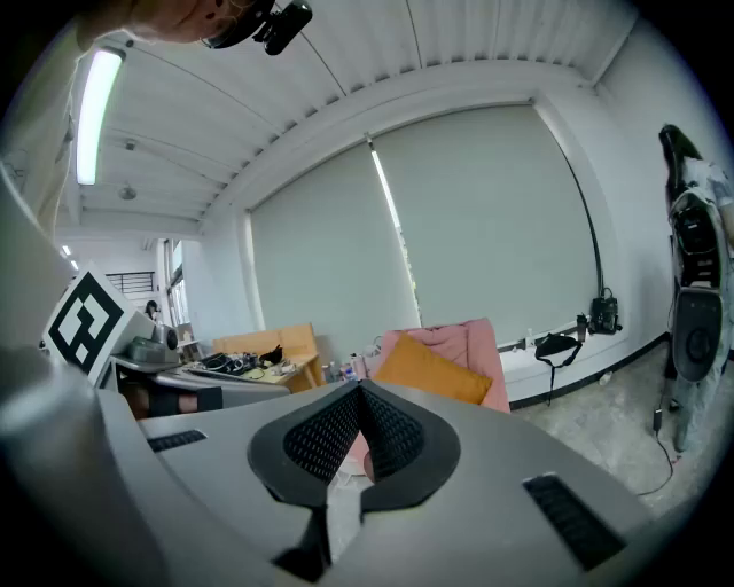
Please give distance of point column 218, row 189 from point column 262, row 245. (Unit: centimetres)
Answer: I'd say 101.3 centimetres.
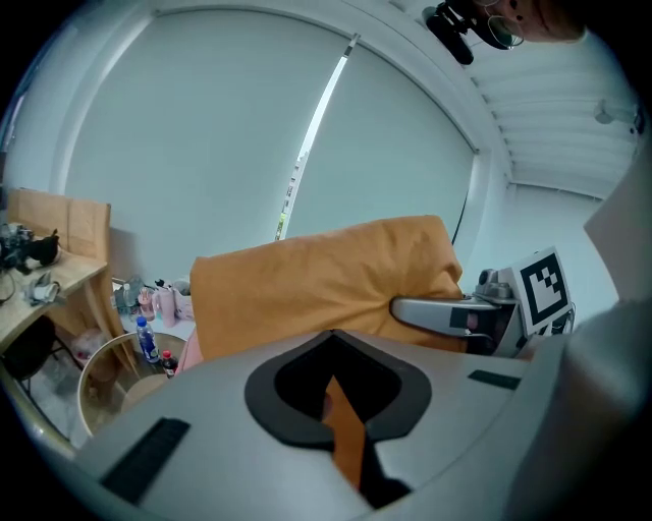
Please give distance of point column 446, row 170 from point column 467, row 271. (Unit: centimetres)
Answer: I'd say 103.2 centimetres.
